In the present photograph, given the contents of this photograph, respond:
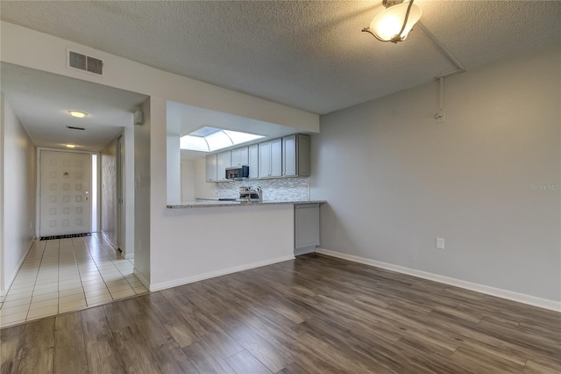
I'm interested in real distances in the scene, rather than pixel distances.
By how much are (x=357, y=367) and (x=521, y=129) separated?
9.04 feet

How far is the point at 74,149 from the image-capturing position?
6367mm

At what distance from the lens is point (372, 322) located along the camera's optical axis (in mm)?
2158

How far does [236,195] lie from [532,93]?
5.70 meters

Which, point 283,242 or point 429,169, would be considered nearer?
point 429,169

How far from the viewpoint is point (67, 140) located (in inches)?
202

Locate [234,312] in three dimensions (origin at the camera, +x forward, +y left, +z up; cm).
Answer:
(233, 42, -113)

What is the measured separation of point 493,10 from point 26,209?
21.0ft

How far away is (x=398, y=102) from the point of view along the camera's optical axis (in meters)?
3.54

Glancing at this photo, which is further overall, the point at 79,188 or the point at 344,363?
the point at 79,188

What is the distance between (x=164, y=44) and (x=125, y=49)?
1.35 ft

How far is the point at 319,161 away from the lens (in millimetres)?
4645

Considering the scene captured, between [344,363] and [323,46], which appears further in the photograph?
[323,46]

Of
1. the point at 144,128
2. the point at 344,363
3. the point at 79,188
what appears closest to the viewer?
the point at 344,363

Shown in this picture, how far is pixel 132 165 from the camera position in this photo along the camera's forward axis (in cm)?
409

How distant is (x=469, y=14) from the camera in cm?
199

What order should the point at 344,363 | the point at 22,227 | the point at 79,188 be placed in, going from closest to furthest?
the point at 344,363, the point at 22,227, the point at 79,188

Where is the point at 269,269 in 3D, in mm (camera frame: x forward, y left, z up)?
(3586, 152, -1149)

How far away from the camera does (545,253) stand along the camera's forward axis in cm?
246

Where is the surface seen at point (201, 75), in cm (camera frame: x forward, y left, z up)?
(299, 92, 128)

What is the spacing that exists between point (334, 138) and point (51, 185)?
21.7ft

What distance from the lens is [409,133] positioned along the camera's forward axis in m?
3.43

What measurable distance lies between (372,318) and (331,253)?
7.12 ft
